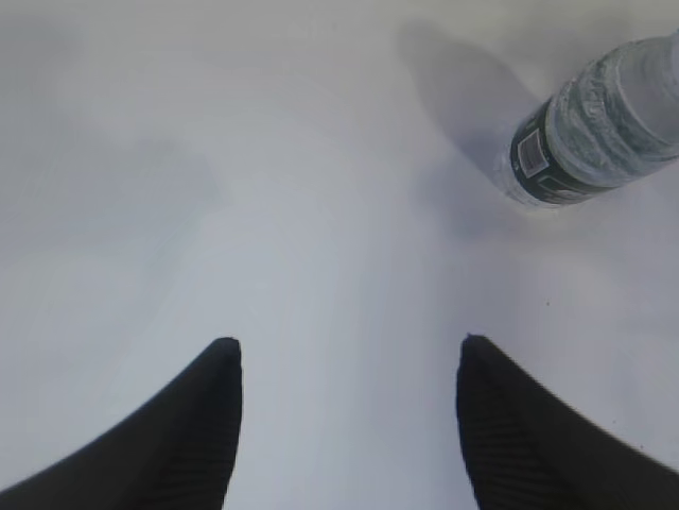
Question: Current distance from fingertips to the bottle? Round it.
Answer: I estimate 0.17 m.

